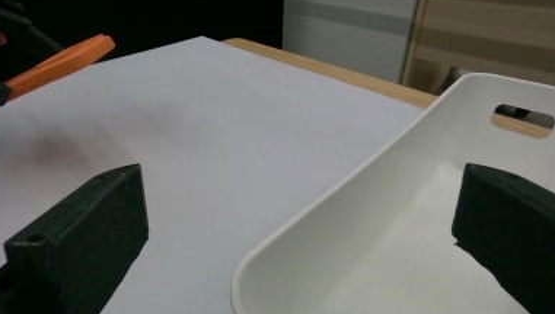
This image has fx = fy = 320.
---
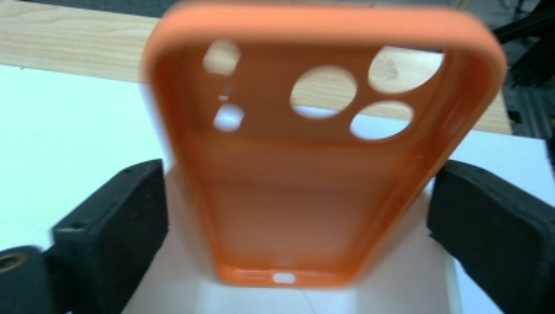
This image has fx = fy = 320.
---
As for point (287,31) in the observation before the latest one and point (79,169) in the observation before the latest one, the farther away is point (287,31) in the observation before the latest one.
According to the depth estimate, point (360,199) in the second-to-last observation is 0.180 m from the camera.
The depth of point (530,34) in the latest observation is 0.889 m.
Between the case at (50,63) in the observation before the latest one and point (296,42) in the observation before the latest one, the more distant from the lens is point (296,42) in the observation before the latest one.
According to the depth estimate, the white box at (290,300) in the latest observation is 0.174 m from the camera.
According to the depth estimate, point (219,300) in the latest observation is 0.172 m from the camera.
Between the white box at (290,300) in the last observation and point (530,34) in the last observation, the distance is 1.085 m.
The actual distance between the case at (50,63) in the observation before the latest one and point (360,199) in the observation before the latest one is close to 0.261 m.
